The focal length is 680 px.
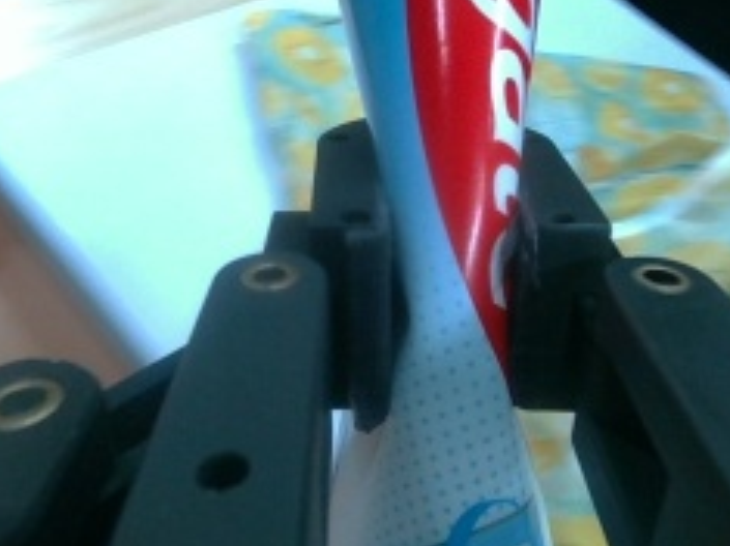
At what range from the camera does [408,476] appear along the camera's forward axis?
8.9cm

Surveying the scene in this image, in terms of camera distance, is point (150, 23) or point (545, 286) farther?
point (150, 23)

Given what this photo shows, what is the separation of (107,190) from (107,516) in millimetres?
295

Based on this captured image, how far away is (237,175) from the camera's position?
36.2cm

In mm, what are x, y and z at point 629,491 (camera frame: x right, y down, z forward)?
(29, 24, 75)

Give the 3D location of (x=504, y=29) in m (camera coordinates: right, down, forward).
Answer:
(0.020, -0.034, 0.093)

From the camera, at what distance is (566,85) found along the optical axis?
0.45 metres

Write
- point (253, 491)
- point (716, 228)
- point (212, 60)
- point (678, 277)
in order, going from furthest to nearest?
1. point (212, 60)
2. point (716, 228)
3. point (678, 277)
4. point (253, 491)

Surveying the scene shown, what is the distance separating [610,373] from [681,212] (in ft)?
0.79

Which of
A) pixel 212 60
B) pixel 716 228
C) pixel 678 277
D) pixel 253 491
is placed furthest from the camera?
pixel 212 60

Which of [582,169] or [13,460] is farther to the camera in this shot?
[582,169]

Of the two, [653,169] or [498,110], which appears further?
[653,169]

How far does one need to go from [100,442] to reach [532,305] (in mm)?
53

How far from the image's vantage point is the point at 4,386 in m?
0.07

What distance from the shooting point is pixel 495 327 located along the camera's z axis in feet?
0.30

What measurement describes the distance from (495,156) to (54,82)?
346 mm

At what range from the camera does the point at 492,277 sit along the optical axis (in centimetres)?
9.2

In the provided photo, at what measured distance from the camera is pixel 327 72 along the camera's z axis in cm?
39.5

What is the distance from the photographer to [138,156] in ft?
1.16

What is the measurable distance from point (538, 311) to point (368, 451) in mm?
29

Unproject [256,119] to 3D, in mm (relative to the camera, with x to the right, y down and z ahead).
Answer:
(-63, -90, 391)

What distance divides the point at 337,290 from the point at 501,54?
0.133 feet

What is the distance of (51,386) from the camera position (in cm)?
6.6
